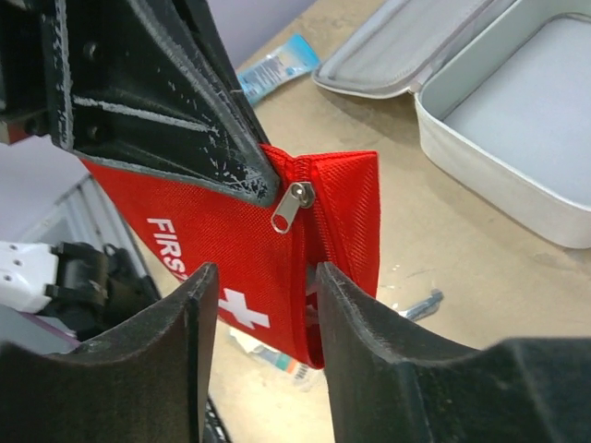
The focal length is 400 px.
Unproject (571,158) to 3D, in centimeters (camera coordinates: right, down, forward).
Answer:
(28.2, -6.5, 42.6)

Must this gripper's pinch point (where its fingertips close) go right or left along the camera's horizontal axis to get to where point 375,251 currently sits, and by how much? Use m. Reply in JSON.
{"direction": "right", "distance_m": 0.044}

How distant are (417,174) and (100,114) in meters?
0.405

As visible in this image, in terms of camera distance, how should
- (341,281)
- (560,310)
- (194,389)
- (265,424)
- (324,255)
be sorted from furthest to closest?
(265,424) > (560,310) > (324,255) > (341,281) > (194,389)

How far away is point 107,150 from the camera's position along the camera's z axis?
0.150 m

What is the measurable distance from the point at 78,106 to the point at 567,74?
51.8 cm

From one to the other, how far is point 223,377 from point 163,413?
42.1 cm

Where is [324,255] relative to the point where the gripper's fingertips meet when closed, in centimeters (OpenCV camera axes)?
(2.2, -0.4, 1.4)

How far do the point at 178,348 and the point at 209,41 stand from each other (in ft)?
0.356

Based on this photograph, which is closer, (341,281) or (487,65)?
(341,281)

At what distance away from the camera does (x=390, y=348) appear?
7.2 cm

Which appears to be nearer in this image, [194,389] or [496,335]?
[194,389]

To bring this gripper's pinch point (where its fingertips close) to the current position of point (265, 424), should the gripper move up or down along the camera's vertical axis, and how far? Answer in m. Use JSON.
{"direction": "down", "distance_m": 0.200}

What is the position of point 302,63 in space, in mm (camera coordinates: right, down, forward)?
(10, -244, 624)

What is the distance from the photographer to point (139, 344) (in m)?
0.072

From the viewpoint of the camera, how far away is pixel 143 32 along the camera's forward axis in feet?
0.423

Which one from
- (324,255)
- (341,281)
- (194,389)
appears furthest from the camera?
(324,255)

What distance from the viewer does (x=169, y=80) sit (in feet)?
0.452

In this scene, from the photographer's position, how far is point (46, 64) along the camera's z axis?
128mm

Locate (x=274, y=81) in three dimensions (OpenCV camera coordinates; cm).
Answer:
(-3.3, -21.6, 62.2)

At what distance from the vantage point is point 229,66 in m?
0.149

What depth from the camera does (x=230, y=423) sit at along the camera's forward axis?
43.7 cm

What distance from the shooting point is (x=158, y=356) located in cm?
7.0

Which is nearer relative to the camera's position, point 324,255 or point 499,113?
point 324,255

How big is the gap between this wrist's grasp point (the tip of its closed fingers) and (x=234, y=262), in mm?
39

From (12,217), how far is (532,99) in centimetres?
80.3

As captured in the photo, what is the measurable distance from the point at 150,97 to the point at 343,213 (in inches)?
3.26
